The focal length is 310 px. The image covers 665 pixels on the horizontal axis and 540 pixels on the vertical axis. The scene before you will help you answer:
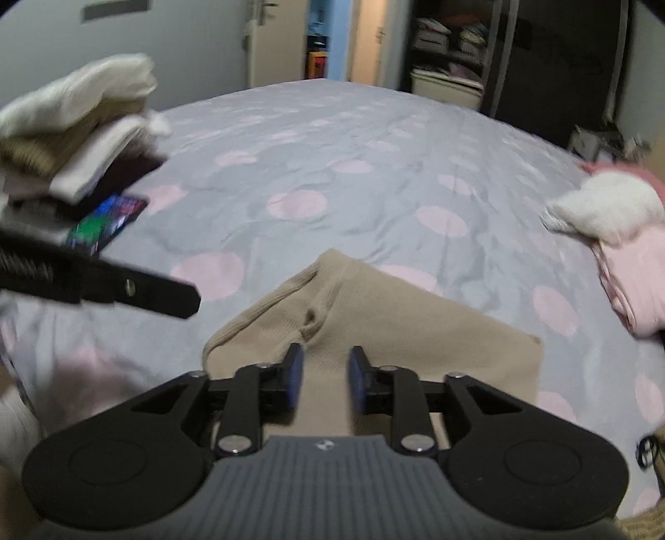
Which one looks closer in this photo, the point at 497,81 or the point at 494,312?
the point at 494,312

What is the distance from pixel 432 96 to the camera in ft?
6.753

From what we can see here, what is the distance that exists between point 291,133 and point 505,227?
443mm

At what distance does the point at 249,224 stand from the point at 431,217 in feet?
0.766

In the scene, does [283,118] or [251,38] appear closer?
[283,118]

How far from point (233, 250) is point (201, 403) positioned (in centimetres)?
24.6

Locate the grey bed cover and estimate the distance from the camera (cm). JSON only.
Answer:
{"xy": [374, 137], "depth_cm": 62.0}

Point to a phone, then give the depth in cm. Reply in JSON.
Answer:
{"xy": [110, 222], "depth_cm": 30.4}

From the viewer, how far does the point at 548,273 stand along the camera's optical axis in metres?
0.331

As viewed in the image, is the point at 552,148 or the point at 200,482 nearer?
the point at 200,482

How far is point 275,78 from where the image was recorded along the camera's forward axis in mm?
2020

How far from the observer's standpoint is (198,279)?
0.893 ft

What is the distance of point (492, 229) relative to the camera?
39.0cm

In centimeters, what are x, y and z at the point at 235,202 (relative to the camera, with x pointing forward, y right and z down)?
(37.4, -12.0, -9.8)

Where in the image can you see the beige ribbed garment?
(399, 328)

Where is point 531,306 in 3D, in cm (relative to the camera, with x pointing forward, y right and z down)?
(28.3, 21.8, 2.9)

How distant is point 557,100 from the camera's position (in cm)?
143.8

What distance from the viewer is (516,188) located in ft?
1.722

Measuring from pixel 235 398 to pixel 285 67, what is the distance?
2.658 m

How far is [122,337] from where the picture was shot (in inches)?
8.30
